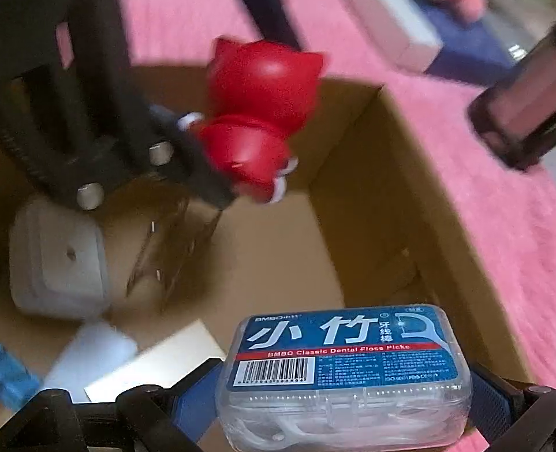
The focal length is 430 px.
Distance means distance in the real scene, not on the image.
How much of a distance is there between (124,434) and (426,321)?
86mm

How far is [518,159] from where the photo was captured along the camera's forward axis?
0.506 metres

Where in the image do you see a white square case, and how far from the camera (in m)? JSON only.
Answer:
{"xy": [59, 262], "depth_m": 0.209}

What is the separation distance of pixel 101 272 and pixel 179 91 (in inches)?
4.32

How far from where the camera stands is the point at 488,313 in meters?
0.189

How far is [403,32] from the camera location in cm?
49.9

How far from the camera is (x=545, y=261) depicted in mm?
413

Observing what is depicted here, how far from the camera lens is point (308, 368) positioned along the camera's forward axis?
101mm

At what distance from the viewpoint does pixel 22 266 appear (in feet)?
0.645

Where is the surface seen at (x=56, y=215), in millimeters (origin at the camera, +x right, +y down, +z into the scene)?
(-125, -8, 221)

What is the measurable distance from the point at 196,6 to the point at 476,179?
0.367 metres

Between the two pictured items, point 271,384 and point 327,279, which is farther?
point 327,279

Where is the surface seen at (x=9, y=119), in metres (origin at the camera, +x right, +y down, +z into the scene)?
(-0.057, -0.023, 0.077)

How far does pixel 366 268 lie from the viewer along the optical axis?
0.276m

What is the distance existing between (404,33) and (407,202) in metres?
0.360

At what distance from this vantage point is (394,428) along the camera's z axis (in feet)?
0.299

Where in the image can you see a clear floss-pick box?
(347,372)

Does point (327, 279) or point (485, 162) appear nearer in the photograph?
point (327, 279)

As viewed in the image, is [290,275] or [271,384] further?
[290,275]
